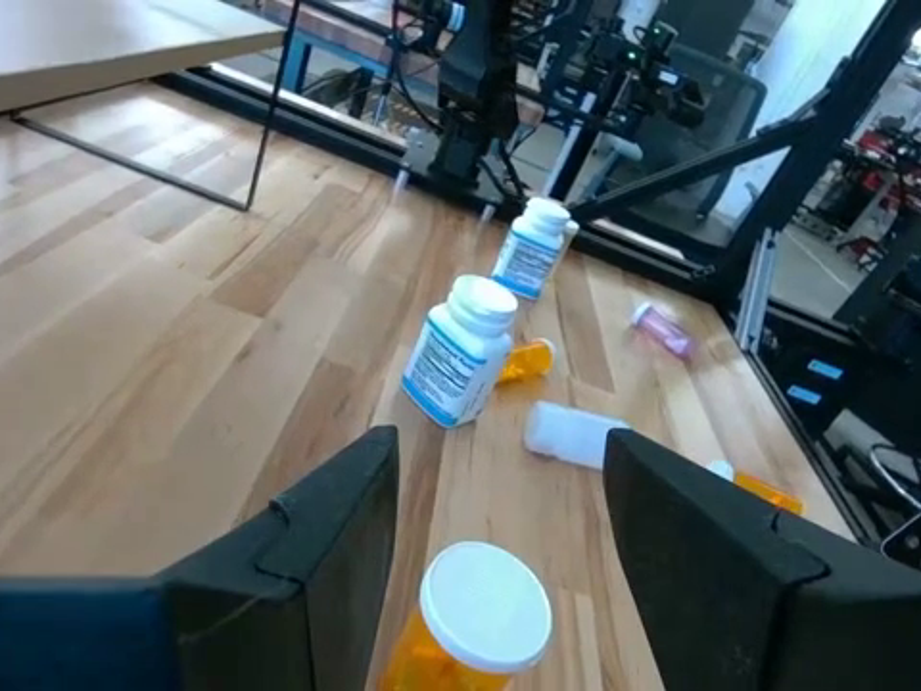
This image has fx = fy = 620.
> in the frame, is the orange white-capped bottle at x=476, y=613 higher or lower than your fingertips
Lower
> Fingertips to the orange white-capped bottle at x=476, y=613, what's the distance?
About 11.1 centimetres
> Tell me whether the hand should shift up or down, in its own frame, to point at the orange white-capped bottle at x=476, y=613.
Down
